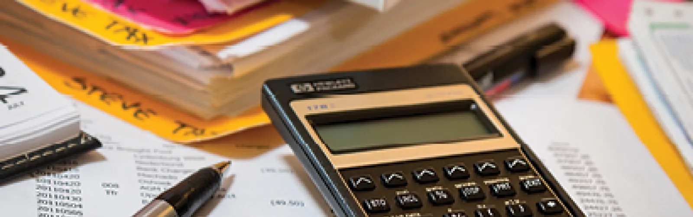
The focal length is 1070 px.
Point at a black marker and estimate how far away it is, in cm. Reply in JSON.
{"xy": [522, 58], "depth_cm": 44.8}
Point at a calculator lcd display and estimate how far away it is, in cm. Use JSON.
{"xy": [401, 127], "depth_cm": 37.8}
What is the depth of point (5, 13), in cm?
42.4
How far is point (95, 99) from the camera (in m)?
0.406
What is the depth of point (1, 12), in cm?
42.4
